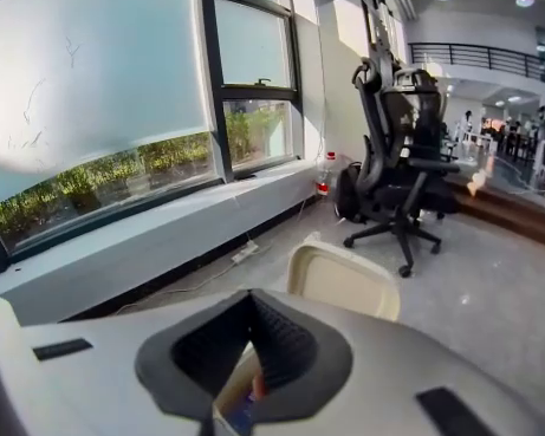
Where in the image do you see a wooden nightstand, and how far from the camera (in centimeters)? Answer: No wooden nightstand in view, so I can't say.
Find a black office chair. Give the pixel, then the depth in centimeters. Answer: <406, 173>, 86.8 centimeters
